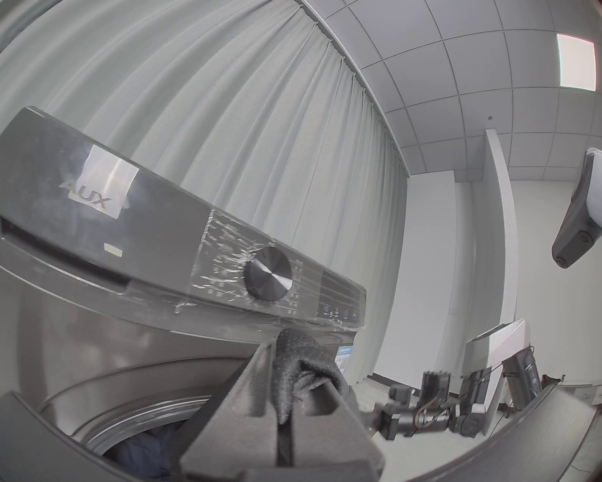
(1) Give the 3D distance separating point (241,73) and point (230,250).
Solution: roughly 98.3 centimeters
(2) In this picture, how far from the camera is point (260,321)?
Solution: Estimated at 21.0 centimeters.
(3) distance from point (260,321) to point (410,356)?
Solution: Somewhere around 252.4 centimeters.
